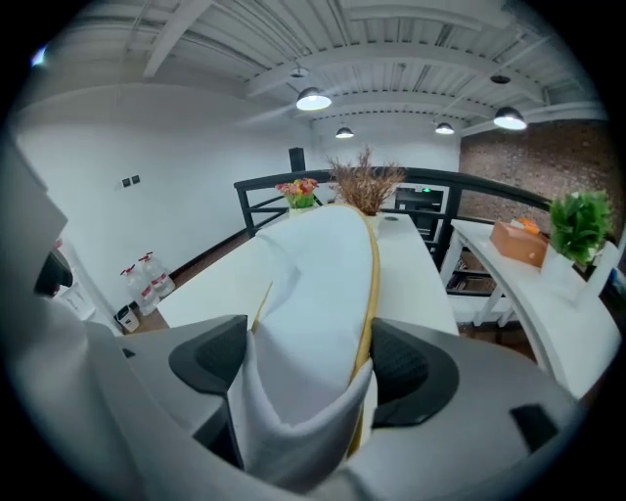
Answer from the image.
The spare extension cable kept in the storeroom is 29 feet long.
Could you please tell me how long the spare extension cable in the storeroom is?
29 feet

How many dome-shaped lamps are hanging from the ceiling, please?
Four

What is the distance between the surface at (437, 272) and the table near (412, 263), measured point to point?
0.066 m

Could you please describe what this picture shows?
A gripper holds a white cloth-like item with yellow edging over a white table, in a white-walled room with a dark railing, potted plants, a brick wall and hanging lamps.

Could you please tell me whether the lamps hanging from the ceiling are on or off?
They are on.

